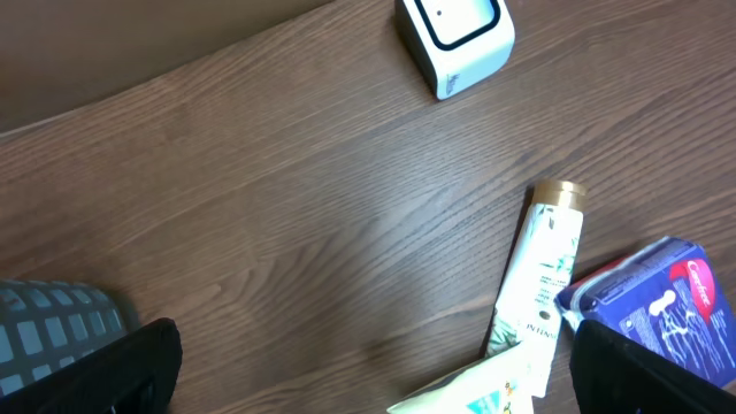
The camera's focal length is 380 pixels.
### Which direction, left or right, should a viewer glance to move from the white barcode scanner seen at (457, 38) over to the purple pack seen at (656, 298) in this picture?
Right

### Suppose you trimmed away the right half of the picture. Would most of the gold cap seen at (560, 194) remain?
No

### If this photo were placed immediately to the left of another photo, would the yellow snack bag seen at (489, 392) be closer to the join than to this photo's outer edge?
Yes

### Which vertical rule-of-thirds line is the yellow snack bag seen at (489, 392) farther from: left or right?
Left

